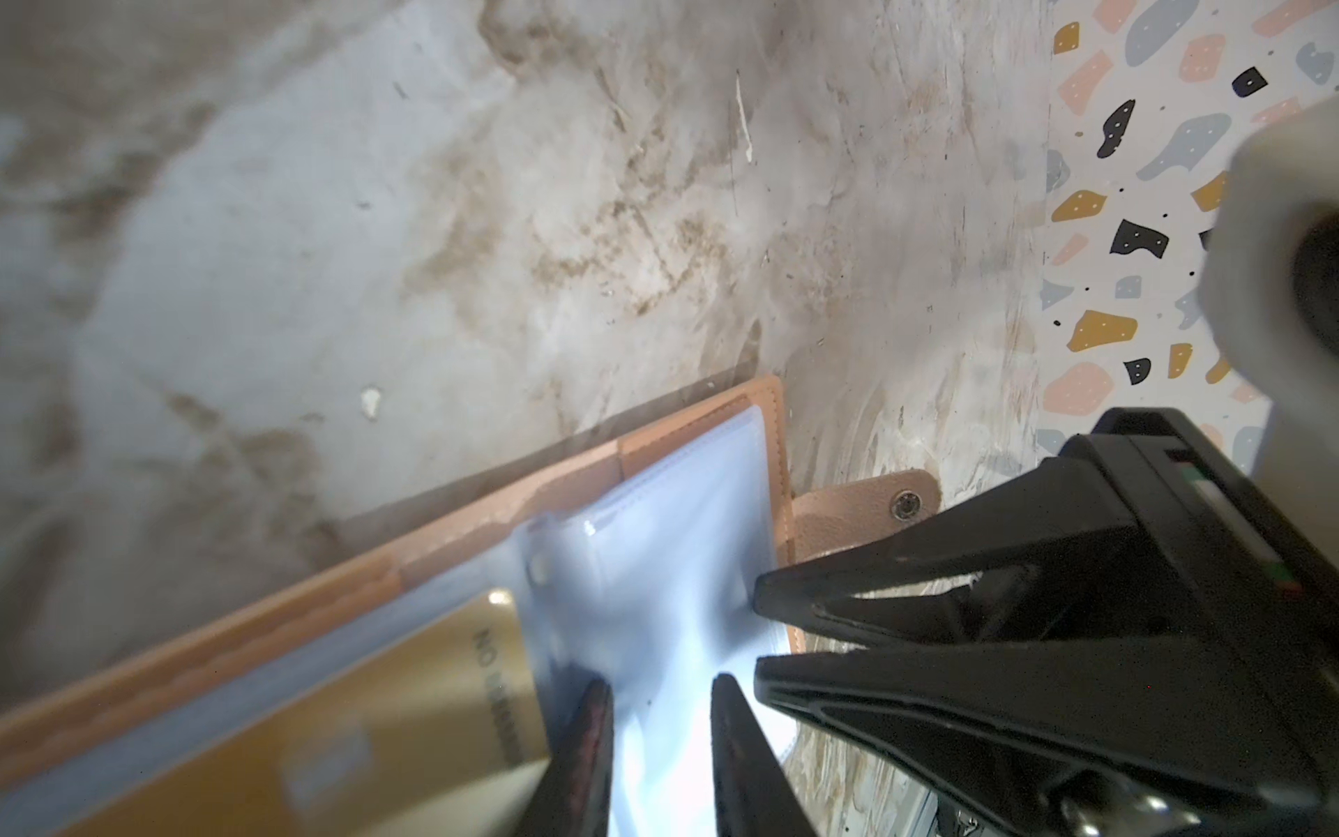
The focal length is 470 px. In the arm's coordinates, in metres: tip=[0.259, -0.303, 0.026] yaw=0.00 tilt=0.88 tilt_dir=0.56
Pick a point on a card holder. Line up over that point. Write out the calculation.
Card holder: at (687, 430)
Spot straight below the gripper: (640, 688)
Offset right in the image ~ 0.018 m
Offset up in the image ~ 0.050 m
Image right, in the arm's axes = (cos(yaw), sin(yaw)) = (cos(0.00), sin(0.00)) = (1.000, 0.000)
Image up, in the arm's axes = (-sin(yaw), cos(yaw)) = (0.000, 1.000)
Move = offset right * image right + offset up * image up = 0.018 * (1.000, 0.000) + 0.050 * (0.000, 1.000) = (0.018, 0.050) m
Goal = tip + move = (0.259, -0.303) + (0.018, 0.050) = (0.277, -0.253) m
Length of the move = sqrt(0.018**2 + 0.050**2) = 0.053 m
Lined up already (within 0.02 m)? 0.053 >= 0.02, so no
